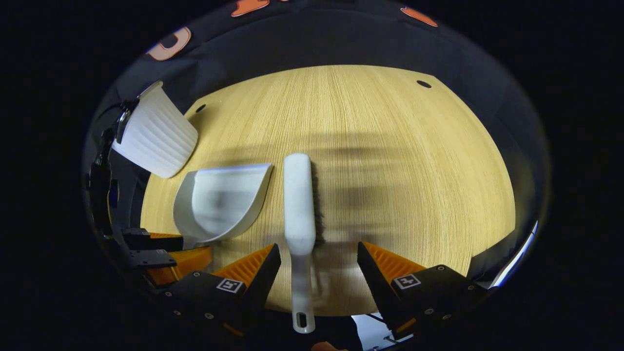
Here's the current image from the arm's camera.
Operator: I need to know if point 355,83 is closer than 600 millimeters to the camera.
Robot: yes
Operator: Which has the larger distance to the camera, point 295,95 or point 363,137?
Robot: point 295,95
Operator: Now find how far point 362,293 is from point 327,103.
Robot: 320 millimeters
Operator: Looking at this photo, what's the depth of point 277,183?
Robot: 192 millimeters
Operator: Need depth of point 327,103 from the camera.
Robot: 241 millimeters
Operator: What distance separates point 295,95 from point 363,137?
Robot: 169 millimeters
